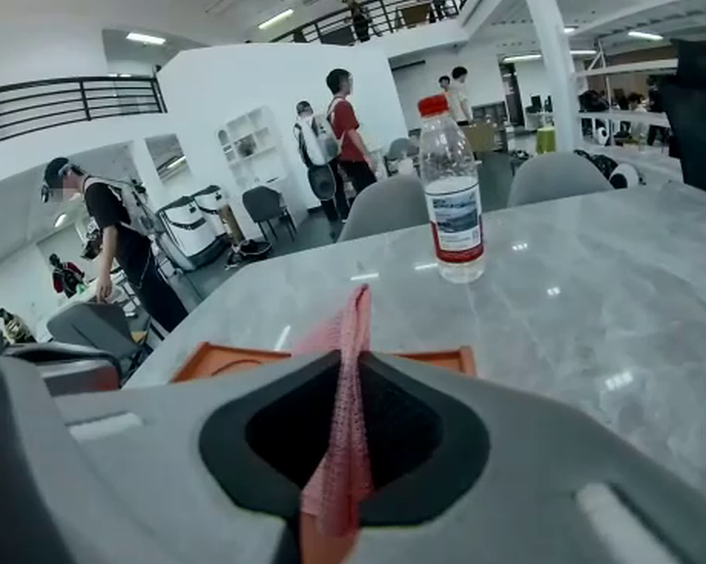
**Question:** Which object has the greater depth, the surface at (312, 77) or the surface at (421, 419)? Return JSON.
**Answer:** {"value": "surface at (312, 77)"}

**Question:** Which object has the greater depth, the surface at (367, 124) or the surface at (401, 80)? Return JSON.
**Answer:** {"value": "surface at (401, 80)"}

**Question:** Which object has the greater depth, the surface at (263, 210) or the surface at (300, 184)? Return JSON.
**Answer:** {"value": "surface at (300, 184)"}

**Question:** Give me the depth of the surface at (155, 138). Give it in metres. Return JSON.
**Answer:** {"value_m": 2.79}

